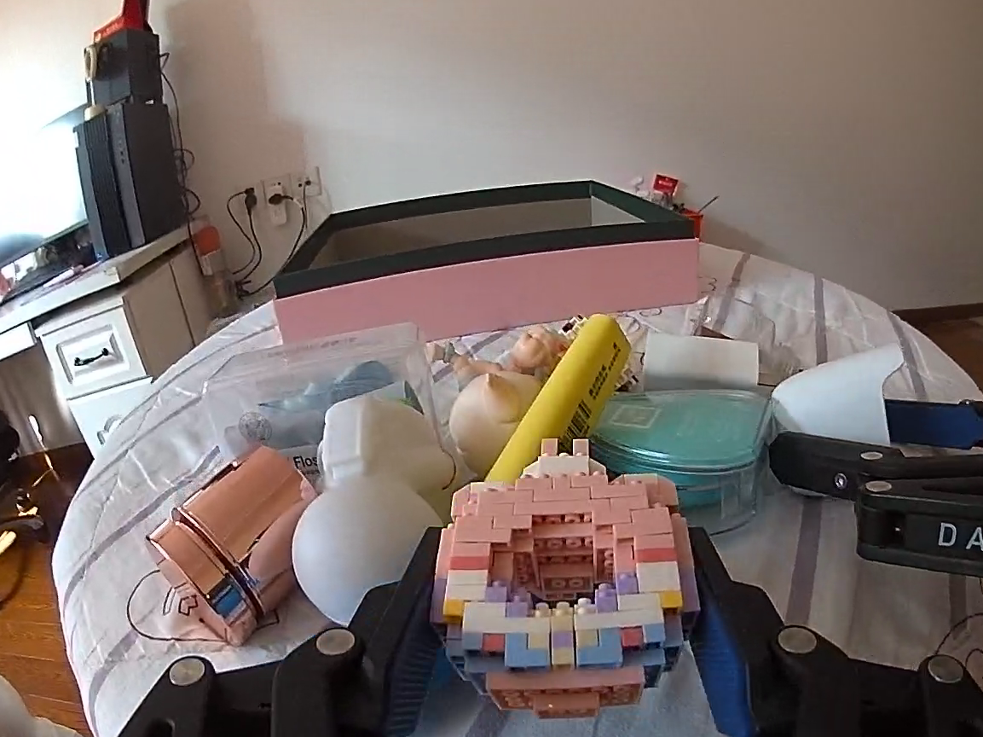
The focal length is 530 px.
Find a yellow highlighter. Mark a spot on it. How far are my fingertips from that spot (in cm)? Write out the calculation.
Where the fingertips would meet: pixel (560, 541), depth: about 13.1 cm
Yellow highlighter: pixel (565, 410), depth: about 16.0 cm
Forward = object depth - fingertip depth = 16.0 - 13.1 = 2.9 cm
Right of the fingertips: about 0.2 cm
Down from the fingertips: about -3.3 cm
Distance = sqrt(forward^2 + right^2 + down^2) = sqrt(2.9^2 + 0.2^2 + (-3.3)^2) = 4.4 cm
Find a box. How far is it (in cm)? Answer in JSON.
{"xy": [485, 260], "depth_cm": 31.0}
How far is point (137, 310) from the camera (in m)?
0.840
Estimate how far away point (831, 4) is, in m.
1.320
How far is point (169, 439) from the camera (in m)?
0.229
